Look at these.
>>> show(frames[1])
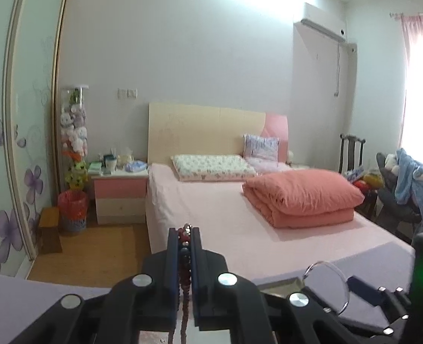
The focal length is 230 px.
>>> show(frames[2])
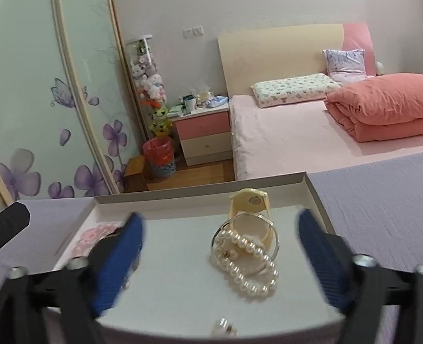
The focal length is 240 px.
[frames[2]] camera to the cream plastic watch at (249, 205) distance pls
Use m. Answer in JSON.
{"answer_m": 0.28}
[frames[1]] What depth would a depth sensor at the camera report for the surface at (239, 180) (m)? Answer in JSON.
{"answer_m": 1.89}
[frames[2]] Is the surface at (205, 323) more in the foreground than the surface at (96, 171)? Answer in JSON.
{"answer": true}
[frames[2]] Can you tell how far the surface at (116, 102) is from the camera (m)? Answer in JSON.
{"answer_m": 1.81}
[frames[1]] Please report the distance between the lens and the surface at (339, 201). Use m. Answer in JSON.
{"answer_m": 1.26}
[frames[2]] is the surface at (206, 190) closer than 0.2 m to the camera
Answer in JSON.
{"answer": false}
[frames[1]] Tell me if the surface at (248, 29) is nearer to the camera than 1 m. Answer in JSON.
{"answer": false}
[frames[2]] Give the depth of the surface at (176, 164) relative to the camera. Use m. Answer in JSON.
{"answer_m": 2.14}
